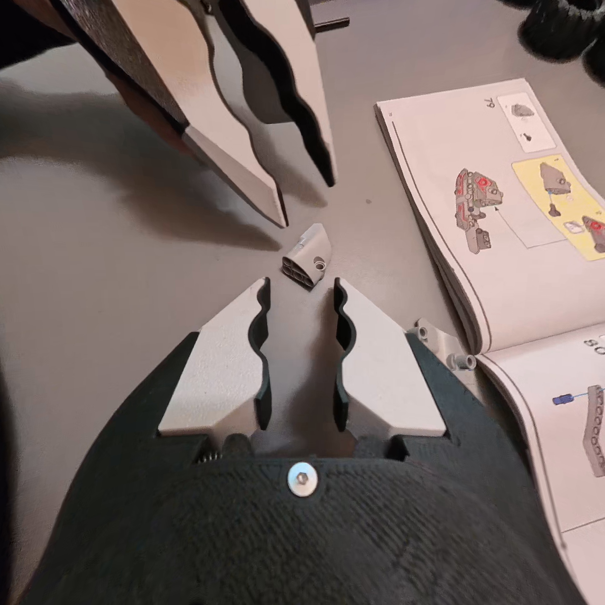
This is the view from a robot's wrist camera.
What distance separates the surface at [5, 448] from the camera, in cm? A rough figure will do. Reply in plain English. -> From the lens, the surface at [5, 448] is about 14 centimeters away.
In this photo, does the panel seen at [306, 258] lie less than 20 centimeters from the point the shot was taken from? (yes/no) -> yes
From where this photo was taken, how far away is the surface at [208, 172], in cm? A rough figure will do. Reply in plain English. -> The surface at [208, 172] lies at roughly 18 centimeters from the camera.
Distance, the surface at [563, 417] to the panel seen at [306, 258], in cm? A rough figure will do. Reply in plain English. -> The estimated distance from the panel seen at [306, 258] to the surface at [563, 417] is 16 centimeters.
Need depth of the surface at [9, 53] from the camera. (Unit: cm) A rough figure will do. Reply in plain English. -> The surface at [9, 53] lies at roughly 15 centimeters from the camera.
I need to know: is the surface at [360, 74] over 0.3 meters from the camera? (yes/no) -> no
